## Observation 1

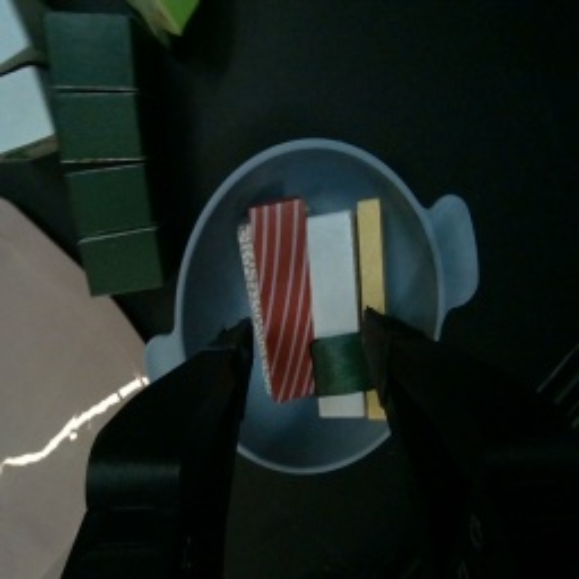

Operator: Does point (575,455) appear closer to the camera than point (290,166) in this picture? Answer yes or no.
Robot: Yes.
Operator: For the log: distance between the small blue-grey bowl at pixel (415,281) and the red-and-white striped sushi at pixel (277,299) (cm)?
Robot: 7.2
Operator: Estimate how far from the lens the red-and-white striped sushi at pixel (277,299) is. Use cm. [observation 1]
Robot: 17.4
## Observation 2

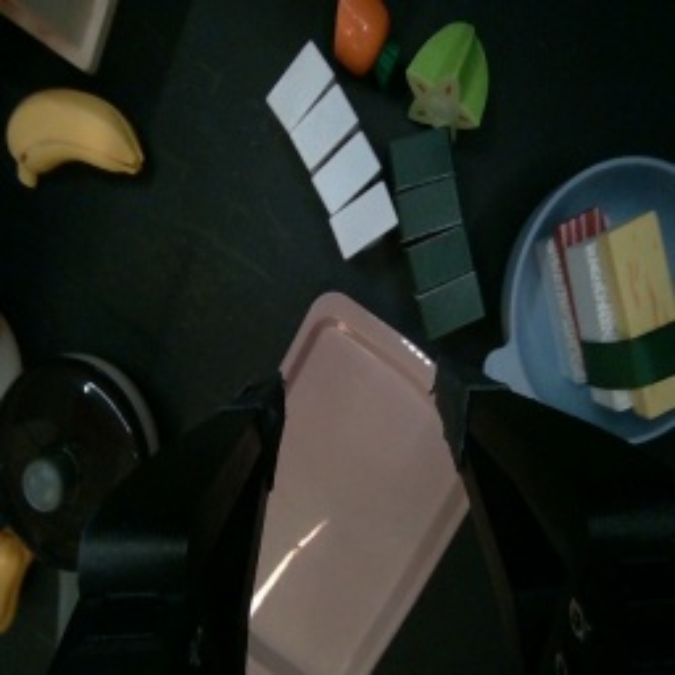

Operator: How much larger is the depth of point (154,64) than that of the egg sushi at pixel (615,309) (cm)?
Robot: 6.9
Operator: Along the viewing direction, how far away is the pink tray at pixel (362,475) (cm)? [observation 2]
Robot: 30.2
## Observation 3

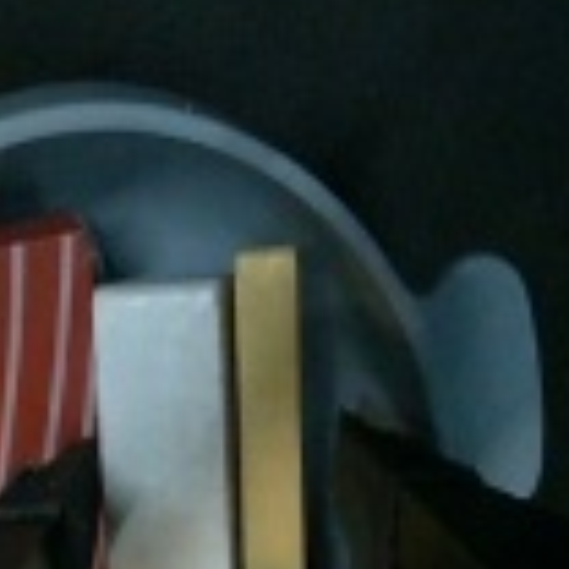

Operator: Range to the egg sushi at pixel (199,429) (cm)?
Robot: 13.6
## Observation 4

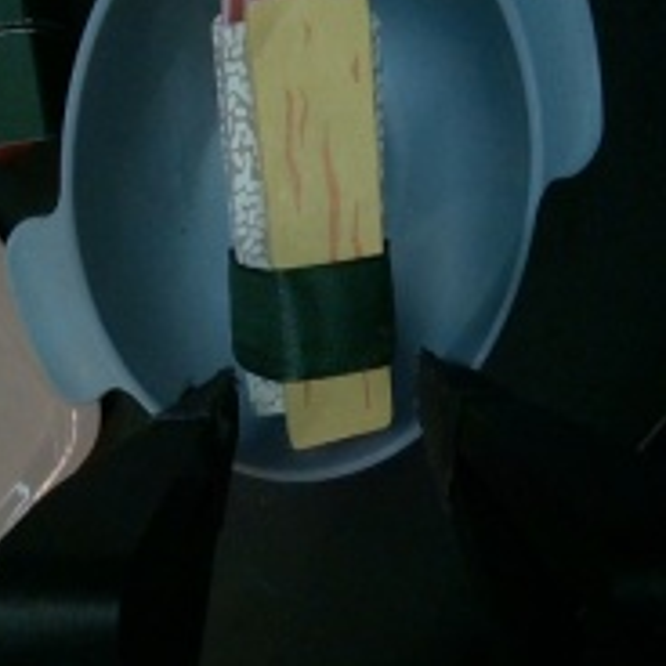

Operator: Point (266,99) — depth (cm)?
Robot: 12.2
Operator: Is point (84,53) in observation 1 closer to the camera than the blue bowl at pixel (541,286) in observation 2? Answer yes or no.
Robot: Yes.
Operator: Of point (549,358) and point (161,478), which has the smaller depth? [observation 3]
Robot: point (161,478)
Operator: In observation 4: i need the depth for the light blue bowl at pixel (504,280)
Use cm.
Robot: 16.2
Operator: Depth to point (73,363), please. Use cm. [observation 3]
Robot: 13.9
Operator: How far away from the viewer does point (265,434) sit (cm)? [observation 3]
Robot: 14.0
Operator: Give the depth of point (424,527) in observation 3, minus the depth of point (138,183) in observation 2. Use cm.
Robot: -18.6
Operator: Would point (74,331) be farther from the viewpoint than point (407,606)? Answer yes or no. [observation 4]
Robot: No.
